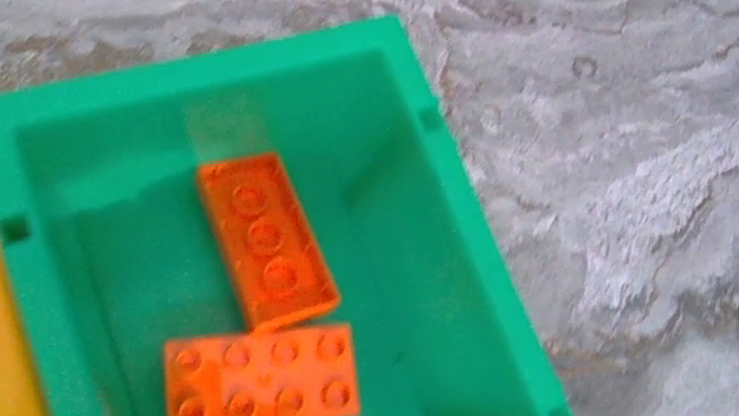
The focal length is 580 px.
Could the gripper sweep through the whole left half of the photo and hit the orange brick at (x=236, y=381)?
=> Yes.
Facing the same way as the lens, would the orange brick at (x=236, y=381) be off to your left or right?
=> Left.
